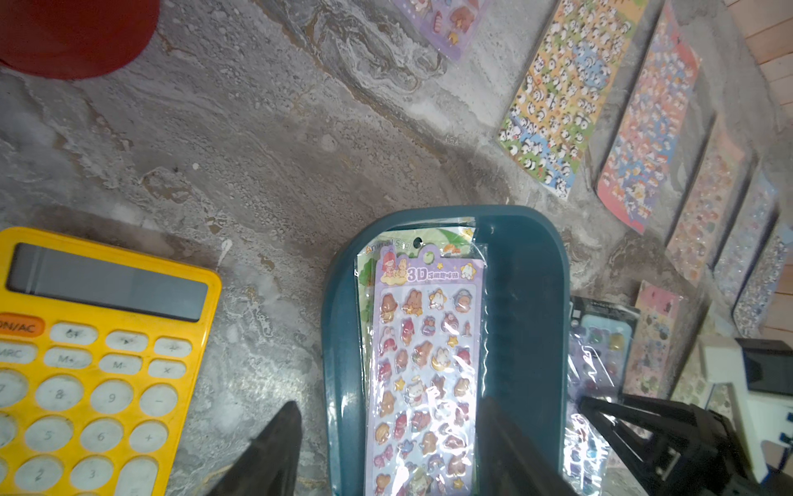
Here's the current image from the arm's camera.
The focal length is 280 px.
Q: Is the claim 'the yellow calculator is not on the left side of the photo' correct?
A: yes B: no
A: B: no
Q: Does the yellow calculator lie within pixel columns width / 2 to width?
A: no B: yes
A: A: no
